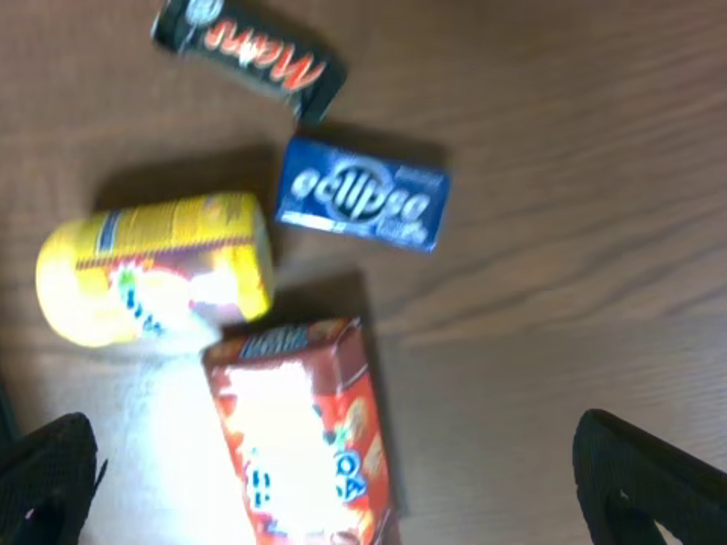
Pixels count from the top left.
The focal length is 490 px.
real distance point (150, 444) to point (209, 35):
9 in
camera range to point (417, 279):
10 in
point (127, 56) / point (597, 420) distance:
9 in
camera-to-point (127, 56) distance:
9 in
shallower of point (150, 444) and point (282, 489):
point (282, 489)
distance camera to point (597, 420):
4 in
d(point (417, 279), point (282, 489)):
5 in
